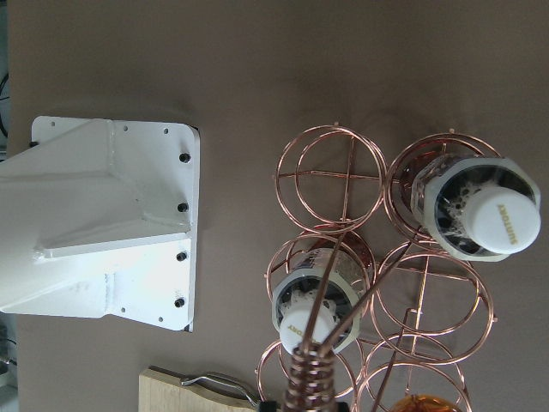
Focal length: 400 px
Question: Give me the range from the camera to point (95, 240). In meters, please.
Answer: About 0.404 meters.

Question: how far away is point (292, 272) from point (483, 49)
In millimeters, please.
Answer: About 273 millimeters.

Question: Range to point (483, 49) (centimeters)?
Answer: About 36.6 centimeters.

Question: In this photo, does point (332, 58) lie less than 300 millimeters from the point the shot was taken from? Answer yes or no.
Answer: No.

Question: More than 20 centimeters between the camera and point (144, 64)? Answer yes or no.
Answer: Yes.

